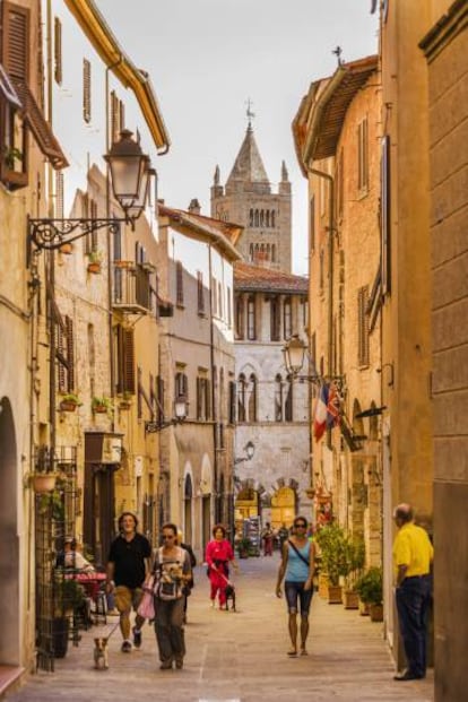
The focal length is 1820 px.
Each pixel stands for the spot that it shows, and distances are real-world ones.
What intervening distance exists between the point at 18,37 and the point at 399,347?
6.46 meters

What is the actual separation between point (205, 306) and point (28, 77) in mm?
35535

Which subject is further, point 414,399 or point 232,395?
point 232,395

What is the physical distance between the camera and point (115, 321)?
3772 cm

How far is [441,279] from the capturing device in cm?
1421

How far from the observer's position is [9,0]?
2336 centimetres

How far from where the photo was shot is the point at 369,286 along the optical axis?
3006 cm

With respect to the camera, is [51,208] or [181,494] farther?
[181,494]

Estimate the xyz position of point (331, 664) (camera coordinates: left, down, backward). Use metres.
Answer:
(-1.10, 3.53, -20.50)

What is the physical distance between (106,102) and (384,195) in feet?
56.3

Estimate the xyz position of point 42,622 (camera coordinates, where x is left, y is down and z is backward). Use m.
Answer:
(2.11, 2.99, -20.06)

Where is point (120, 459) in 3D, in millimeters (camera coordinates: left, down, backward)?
(2184, 2086, -34969)

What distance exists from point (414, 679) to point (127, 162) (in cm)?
608

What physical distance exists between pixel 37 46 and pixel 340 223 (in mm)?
10169

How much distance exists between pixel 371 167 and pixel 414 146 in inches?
377

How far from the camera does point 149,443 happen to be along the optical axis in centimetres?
4581

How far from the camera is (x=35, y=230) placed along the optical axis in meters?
18.8

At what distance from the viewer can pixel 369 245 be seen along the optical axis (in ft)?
96.9

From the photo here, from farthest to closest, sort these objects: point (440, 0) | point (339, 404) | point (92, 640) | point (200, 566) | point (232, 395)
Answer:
point (232, 395)
point (200, 566)
point (339, 404)
point (92, 640)
point (440, 0)

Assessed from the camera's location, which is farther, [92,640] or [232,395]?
[232,395]

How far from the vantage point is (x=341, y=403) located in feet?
108

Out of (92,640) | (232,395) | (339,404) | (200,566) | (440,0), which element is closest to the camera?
(440,0)

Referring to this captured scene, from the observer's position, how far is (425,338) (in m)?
19.6
